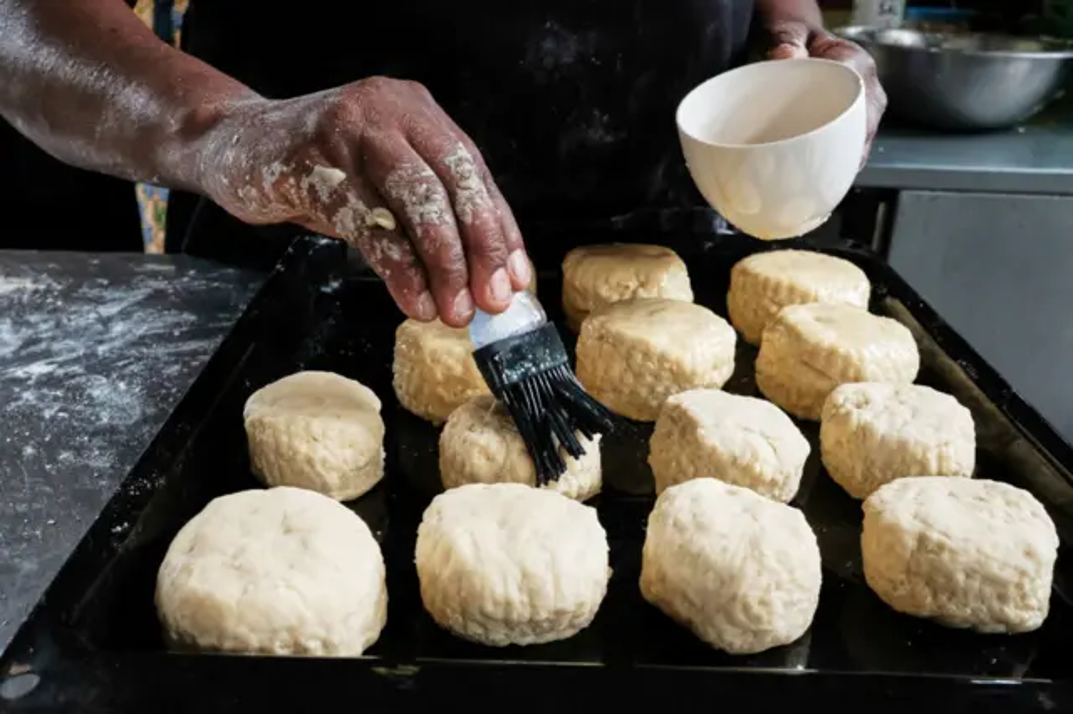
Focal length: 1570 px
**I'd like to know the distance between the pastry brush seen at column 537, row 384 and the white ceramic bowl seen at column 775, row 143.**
Approx. 14.0 cm

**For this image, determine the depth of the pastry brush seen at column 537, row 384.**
Approx. 64.6 cm

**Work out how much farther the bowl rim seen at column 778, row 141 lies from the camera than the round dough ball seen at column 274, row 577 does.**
Approx. 10.5 cm

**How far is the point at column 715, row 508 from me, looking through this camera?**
Approx. 59.3 cm

